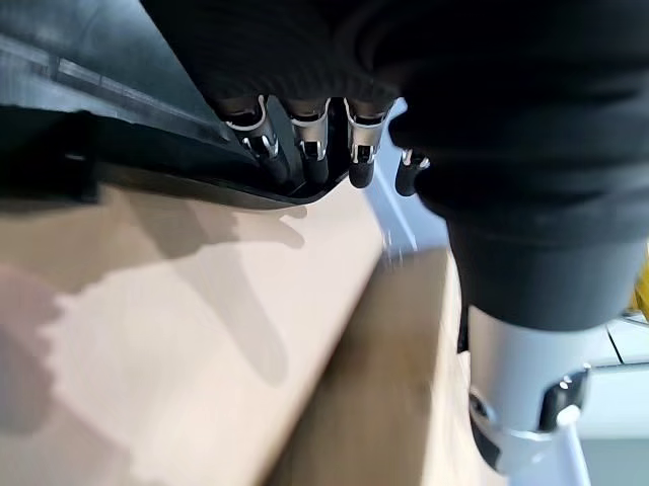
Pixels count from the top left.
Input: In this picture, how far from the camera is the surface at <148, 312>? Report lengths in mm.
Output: 102 mm
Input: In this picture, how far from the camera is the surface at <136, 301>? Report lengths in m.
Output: 0.099 m
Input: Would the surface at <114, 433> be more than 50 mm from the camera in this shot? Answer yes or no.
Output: yes
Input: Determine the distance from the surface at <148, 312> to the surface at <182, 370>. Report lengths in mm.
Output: 22 mm
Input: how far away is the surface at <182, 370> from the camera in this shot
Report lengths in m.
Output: 0.107 m
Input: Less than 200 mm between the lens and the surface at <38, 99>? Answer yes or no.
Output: yes
